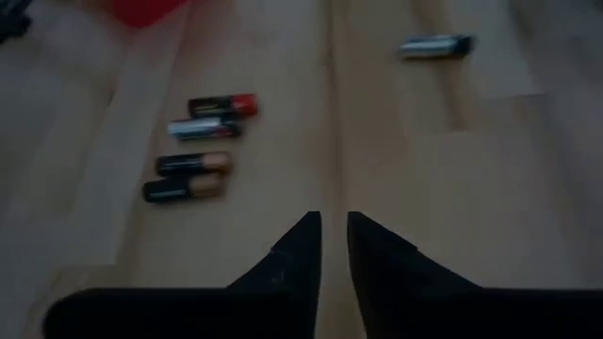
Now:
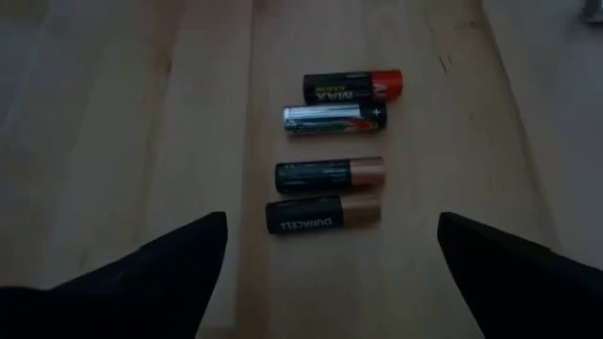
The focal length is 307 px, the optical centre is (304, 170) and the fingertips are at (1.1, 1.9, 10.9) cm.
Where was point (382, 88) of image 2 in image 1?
[240, 107]
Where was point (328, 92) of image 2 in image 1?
[204, 110]
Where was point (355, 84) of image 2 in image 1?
[223, 104]
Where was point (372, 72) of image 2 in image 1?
[233, 96]
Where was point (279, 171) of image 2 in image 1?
[158, 161]
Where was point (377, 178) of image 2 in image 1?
[222, 166]
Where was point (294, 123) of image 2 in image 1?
[176, 131]
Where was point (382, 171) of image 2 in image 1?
[224, 159]
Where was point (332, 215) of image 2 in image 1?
[185, 188]
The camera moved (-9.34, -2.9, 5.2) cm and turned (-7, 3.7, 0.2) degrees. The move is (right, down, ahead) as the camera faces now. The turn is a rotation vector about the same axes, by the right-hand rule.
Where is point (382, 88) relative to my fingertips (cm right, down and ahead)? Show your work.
Same point in image 1: (240, 107)
Lens distortion: small
Corrected for the turn = (240, 107) rotated by (7, -3.7, -0.2) degrees = (216, 66)
Disparity in x = 216 − 382 = -166 px
Pixels from centre = 216 − 304 = -88 px
Depth = (focal length × move right − pixels from centre × move ahead) ÷ disparity = (307 × (-9.34) − (-88) × 5.2) ÷ (-166) = (-2867.38 − (-457.6)) ÷ (-166) = -2409.78 ÷ (-166) = 14.5 cm
Right of the camera = (x − centre x) × depth ÷ focal length = (382 − 304) × 14.5 ÷ 307 = 3.7 cm
Down from the camera = (y − centre y) × depth ÷ focal length = (88 − 170) × 14.5 ÷ 307 = -3.9 cm
From the fingertips = (right, down, depth) − fingertips = (3.7, -3.9, 14.5) − (1.1, 1.9, 10.9) = (2.6, -5.8, 3.6) cm
Between the fingers? no
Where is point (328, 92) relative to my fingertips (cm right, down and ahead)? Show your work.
Same point in image 1: (204, 110)
Lens distortion: small
Corrected for the turn = (204, 110) rotated by (7, -3.7, -0.2) degrees = (178, 68)
Disparity in x = 178 − 328 = -150 px
Pixels from centre = 178 − 304 = -126 px
Depth = (focal length × move right − pixels from centre × move ahead) ÷ disparity = (307 × (-9.34) − (-126) × 5.2) ÷ (-150) = (-2867.38 − (-655.2)) ÷ (-150) = -2212.18 ÷ (-150) = 14.7 cm
Right of the camera = (x − centre x) × depth ÷ focal length = (328 − 304) × 14.7 ÷ 307 = 1.1 cm
Down from the camera = (y − centre y) × depth ÷ focal length = (92 − 170) × 14.7 ÷ 307 = -3.7 cm
From the fingertips = (right, down, depth) − fingertips = (1.1, -3.7, 14.7) − (1.1, 1.9, 10.9) = (0.0, -5.6, 3.8) cm
Between the fingers? no
